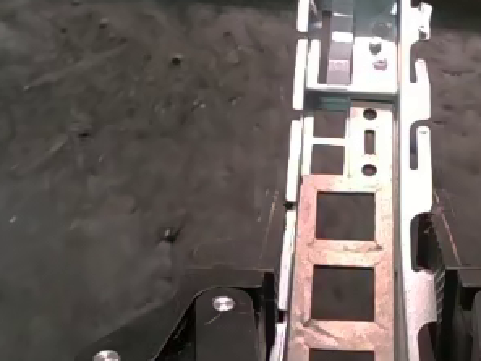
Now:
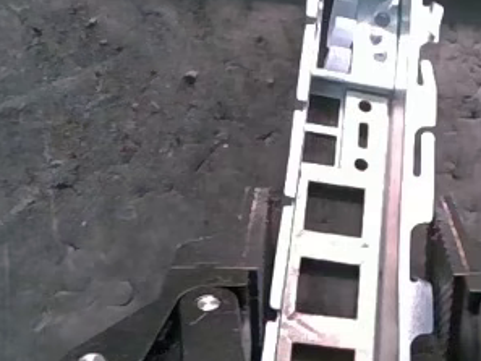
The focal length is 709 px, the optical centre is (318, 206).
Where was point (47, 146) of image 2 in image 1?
[73, 107]
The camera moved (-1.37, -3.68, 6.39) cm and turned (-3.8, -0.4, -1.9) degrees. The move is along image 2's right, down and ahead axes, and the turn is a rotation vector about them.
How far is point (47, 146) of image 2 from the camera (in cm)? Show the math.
Match in image 1: (73, 107)
Lens distortion: small
Without the rotation = (73, 107) rotated by (3.8, 0.4, 1.9) degrees = (80, 51)
Disparity in y = 51 − 146 = -95 px
Pixels from centre = 51 − 206 = -155 px
Depth = (focal length × move down − pixels from centre × move ahead) / disparity = (709 × (-3.68) − (-155) × 6.39) / (-95) = (-2609.12 − (-990.45)) / (-95) = -1618.67 / (-95) = 17.0 cm
